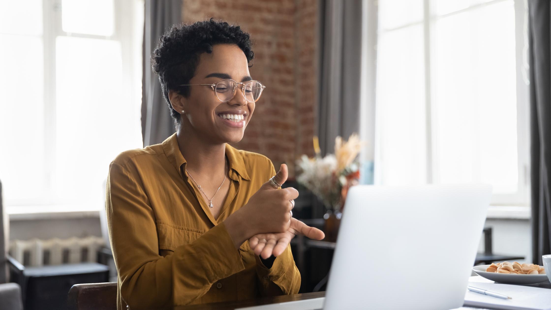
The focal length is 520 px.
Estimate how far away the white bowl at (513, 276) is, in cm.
125.7
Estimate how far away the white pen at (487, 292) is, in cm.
112.9
